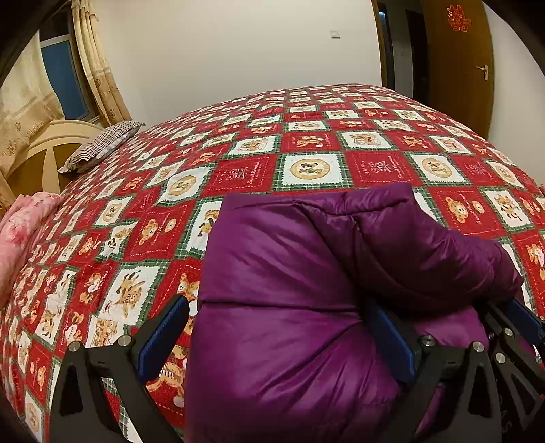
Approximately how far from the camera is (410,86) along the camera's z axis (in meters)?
2.569

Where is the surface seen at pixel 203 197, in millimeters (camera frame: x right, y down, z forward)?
(-93, -50, 262)

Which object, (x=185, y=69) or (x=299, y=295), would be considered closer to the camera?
(x=299, y=295)

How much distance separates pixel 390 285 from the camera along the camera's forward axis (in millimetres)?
85

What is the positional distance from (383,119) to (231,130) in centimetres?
37.0

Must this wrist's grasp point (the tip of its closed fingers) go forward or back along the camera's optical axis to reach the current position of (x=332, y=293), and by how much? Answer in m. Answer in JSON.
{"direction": "back", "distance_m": 0.038}

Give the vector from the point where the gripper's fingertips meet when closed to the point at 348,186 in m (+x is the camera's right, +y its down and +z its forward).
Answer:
(0.086, -0.090, 0.097)

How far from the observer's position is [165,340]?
7.6cm

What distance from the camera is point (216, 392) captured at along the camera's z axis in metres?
0.062

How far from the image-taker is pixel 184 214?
0.246 m

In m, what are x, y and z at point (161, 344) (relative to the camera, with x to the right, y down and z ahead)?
(-0.048, 0.047, 0.071)

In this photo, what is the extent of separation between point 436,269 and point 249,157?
0.293m

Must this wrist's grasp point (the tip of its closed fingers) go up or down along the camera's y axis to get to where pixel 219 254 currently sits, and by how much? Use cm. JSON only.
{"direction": "up", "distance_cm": 2.5}

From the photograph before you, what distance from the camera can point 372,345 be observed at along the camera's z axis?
7.9 cm

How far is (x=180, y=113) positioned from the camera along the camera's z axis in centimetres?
169.7

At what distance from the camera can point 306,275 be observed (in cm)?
9.2

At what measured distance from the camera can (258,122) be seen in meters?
0.473

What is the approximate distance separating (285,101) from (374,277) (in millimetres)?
761

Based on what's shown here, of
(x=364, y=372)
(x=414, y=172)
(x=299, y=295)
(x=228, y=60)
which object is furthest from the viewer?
(x=228, y=60)

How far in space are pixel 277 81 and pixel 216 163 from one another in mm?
1792

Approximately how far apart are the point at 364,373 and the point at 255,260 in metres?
0.069

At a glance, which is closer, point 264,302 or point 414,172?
point 264,302

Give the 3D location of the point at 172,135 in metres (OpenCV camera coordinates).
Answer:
(-0.352, -0.340, 0.602)

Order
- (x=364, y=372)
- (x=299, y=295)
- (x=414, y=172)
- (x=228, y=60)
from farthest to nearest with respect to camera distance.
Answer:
(x=228, y=60) > (x=414, y=172) > (x=299, y=295) > (x=364, y=372)

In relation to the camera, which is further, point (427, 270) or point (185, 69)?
point (185, 69)

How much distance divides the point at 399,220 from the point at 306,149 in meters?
0.258

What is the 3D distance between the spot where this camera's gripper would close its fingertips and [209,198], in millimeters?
170
